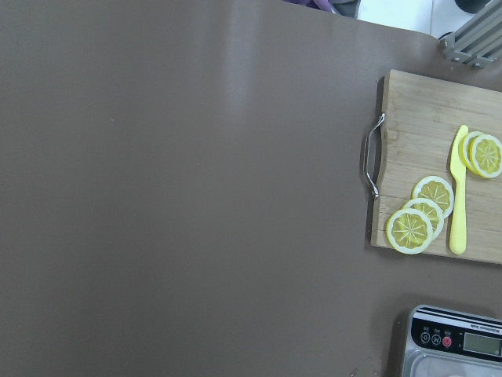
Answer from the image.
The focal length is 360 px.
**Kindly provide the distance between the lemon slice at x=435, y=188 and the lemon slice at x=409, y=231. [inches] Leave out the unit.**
2.7

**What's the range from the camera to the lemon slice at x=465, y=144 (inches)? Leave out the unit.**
18.9

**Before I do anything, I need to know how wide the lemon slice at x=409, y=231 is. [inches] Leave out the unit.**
2.3

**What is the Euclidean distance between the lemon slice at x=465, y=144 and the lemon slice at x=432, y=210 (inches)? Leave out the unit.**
4.1

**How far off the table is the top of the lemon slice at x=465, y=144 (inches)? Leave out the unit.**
1.0

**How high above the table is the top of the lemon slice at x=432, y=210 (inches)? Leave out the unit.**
1.0

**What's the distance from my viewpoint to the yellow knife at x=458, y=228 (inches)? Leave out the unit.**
18.3

